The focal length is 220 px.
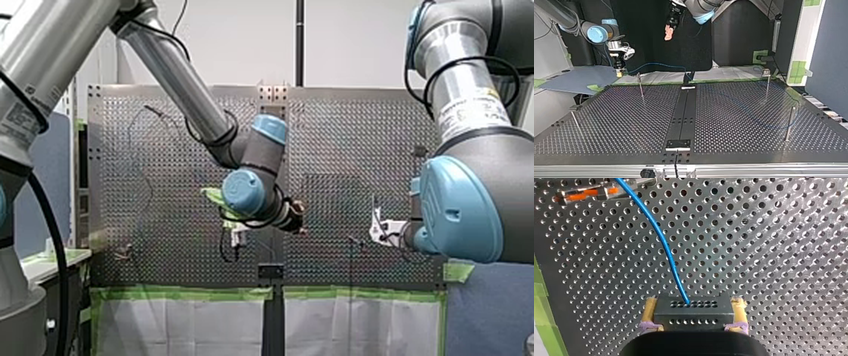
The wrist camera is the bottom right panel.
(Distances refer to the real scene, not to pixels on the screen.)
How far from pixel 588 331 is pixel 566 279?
10.8 cm

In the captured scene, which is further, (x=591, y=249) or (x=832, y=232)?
(x=591, y=249)

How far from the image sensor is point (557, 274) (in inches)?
14.39

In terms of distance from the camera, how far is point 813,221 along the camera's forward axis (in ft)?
0.957

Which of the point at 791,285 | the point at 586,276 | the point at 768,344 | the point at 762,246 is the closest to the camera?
the point at 762,246

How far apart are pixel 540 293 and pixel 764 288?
0.377 metres

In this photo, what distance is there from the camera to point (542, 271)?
36.6cm

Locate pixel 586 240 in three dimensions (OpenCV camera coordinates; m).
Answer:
(-0.157, -0.048, 0.333)

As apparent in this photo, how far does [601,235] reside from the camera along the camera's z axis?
32.7 cm

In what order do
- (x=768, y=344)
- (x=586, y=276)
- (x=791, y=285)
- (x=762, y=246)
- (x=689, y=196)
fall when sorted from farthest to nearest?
(x=768, y=344) → (x=586, y=276) → (x=791, y=285) → (x=762, y=246) → (x=689, y=196)

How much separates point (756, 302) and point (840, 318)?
0.134 m

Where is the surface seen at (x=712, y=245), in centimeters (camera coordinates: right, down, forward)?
(2.9, -3.9, 31.8)

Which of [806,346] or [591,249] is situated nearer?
[591,249]

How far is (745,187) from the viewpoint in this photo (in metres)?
0.284

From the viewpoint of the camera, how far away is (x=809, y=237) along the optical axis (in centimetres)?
30.1

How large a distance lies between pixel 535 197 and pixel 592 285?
0.493 feet

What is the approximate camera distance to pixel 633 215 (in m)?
0.309

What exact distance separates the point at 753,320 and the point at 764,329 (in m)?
0.028

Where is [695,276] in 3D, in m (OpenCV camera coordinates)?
(0.006, 0.005, 0.343)

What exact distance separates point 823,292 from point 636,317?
0.304 m

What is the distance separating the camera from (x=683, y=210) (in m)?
0.303

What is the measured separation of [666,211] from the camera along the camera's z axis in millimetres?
303

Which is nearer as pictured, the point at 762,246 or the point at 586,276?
the point at 762,246
